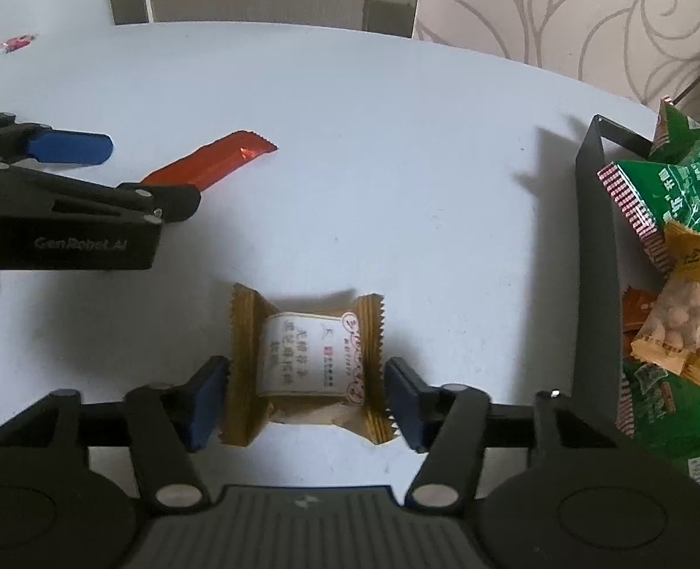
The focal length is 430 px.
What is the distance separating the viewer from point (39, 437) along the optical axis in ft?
0.219

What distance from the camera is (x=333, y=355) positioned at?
0.429ft

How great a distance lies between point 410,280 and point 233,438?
11.2cm

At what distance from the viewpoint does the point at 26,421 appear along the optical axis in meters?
0.066

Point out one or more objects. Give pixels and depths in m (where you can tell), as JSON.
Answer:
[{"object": "peanut packet", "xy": [692, 318]}, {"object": "black tray", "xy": [590, 250], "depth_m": 0.207}, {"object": "small pink candy", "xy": [7, 46], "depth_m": 0.333}, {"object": "white label", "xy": [305, 360], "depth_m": 0.128}]

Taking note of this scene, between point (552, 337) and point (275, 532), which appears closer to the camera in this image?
point (275, 532)

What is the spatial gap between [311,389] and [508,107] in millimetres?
283

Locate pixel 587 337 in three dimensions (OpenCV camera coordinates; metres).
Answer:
(0.110, 0.025, 0.180)

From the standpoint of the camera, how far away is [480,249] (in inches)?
8.55

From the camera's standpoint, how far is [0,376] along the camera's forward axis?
146 millimetres

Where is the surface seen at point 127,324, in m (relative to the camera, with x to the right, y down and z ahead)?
(-0.096, 0.018, 0.171)

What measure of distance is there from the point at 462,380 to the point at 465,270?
0.191 ft

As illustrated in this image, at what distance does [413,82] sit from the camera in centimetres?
31.0

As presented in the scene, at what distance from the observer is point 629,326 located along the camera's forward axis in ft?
0.598

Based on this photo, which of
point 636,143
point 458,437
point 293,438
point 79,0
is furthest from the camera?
point 79,0

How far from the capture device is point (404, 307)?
19.2 centimetres

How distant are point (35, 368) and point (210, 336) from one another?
0.274 feet

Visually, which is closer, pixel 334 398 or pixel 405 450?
pixel 334 398
